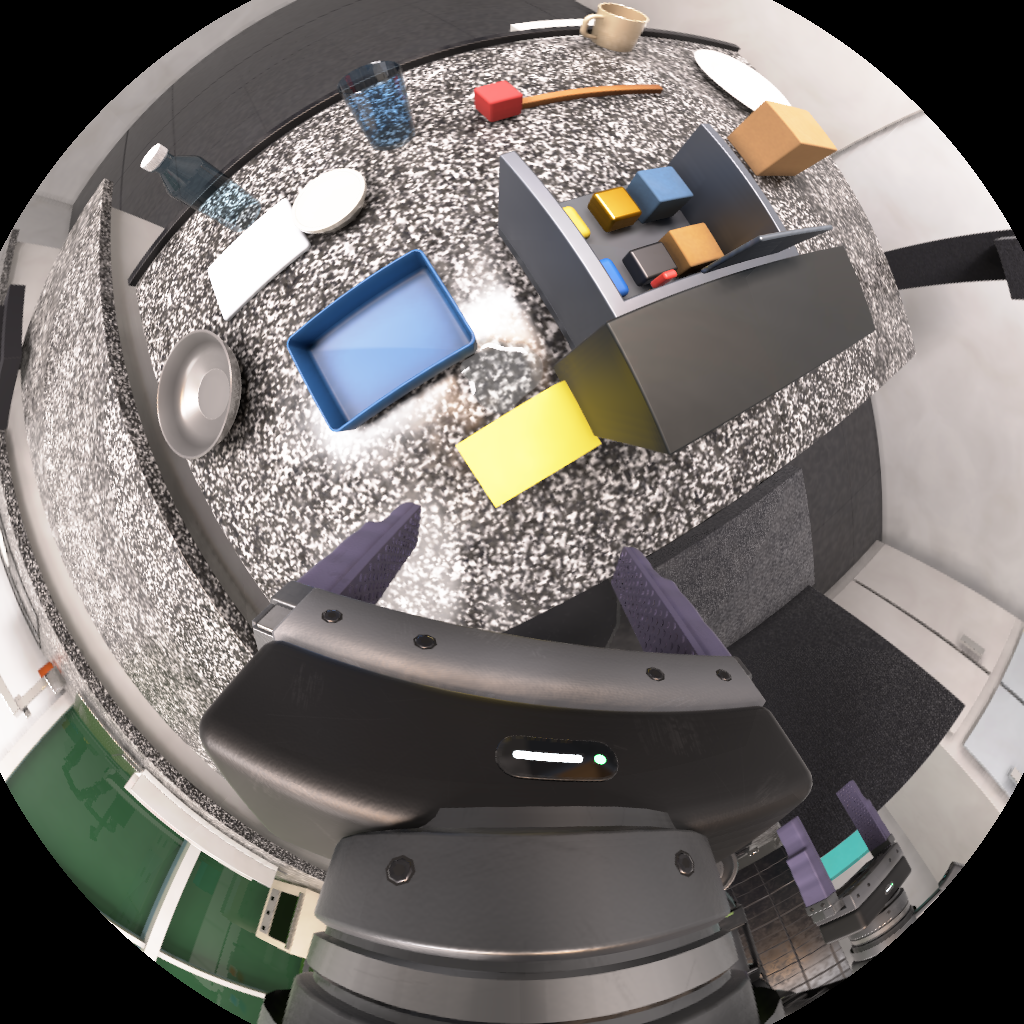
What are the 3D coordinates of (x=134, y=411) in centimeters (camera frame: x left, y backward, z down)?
(65.5, -32.1, -17.4)

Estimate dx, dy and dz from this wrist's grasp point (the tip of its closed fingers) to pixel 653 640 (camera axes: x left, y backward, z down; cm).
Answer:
(-5.2, 6.1, 3.3)

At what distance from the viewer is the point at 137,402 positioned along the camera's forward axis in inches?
14.24

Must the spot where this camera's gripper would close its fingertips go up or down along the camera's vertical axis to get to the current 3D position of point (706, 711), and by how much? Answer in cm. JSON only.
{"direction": "down", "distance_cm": 2.3}

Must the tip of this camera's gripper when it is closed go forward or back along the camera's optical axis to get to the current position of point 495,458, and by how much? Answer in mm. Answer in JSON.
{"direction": "forward", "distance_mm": 177}

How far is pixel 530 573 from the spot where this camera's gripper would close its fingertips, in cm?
25.6

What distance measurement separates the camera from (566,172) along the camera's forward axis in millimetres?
288

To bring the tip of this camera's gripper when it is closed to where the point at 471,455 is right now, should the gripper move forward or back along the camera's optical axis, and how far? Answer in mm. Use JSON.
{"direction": "forward", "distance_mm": 175}

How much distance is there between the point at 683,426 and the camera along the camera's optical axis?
191 millimetres

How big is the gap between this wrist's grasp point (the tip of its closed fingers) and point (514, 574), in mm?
255

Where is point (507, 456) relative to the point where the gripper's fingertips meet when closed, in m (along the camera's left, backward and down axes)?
(0.009, -0.177, -0.077)

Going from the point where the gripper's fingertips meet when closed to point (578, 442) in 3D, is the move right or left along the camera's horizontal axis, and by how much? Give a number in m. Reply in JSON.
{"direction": "right", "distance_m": 0.067}

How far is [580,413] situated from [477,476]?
5.09 inches

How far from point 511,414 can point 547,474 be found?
0.075 m

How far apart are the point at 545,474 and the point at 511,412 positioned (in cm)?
7.5

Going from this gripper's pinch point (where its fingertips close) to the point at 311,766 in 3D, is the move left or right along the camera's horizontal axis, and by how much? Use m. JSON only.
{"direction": "left", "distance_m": 0.031}

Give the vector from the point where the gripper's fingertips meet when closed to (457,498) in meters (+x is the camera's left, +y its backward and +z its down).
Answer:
(0.068, -0.218, -0.034)

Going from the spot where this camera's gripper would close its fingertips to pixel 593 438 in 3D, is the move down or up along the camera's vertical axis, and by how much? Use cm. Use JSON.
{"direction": "up", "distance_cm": 9.8}

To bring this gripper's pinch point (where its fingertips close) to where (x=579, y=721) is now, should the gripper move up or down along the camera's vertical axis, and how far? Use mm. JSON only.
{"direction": "down", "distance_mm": 17}

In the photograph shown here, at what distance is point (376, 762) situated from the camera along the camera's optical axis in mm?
36
